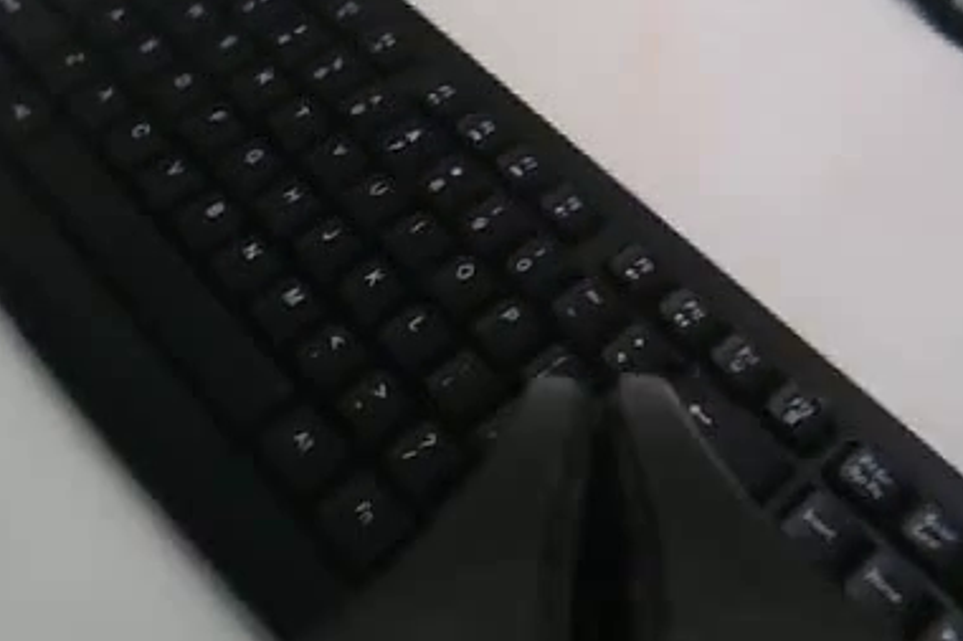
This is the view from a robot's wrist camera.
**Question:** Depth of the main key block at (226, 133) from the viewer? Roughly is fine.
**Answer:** About 362 mm

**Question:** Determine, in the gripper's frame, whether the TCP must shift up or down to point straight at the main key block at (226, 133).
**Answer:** Down

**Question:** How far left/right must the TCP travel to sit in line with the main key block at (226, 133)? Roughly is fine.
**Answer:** 100 mm left

